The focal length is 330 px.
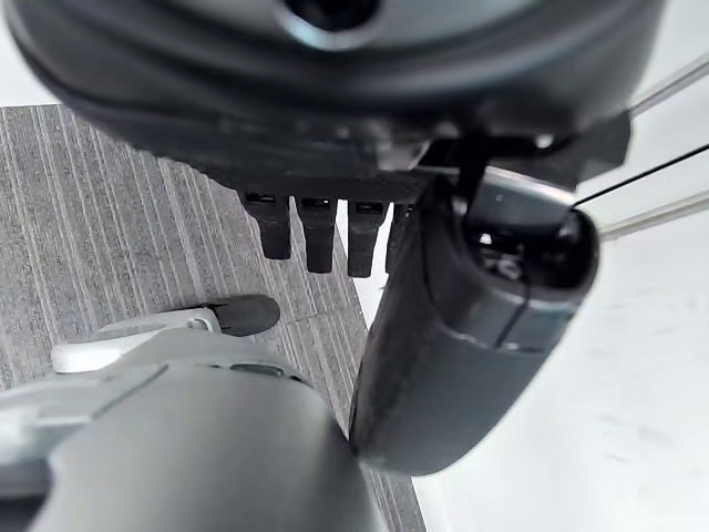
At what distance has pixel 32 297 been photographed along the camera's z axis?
50.7 centimetres

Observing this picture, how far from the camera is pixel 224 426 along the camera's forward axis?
0.262 ft

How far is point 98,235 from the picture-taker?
550mm

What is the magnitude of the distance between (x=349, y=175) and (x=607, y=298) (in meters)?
0.251

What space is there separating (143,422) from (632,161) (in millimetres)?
265

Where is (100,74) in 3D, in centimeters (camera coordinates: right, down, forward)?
(-3.6, -2.8, 4.5)

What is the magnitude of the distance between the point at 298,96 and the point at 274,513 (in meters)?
0.073

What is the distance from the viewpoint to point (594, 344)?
0.858 ft

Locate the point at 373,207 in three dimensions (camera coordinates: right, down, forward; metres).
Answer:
(0.002, -0.025, 0.116)

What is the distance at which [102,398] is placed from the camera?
81 millimetres

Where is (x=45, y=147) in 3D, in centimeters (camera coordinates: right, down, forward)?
(-52.3, -21.4, 54.3)

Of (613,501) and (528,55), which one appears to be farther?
(613,501)

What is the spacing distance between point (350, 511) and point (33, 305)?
0.660 m

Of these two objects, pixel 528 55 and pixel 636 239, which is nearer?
pixel 528 55

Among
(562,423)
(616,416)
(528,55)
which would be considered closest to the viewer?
(528,55)

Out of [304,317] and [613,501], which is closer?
[613,501]

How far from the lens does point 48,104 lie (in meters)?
0.553

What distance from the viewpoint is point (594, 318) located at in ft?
0.839

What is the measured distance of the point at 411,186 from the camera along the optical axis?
0.084 meters

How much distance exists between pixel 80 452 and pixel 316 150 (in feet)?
0.241

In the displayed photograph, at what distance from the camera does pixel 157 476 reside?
65mm

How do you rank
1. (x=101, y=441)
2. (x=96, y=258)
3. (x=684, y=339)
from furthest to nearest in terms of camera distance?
1. (x=96, y=258)
2. (x=684, y=339)
3. (x=101, y=441)

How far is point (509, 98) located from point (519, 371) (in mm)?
41
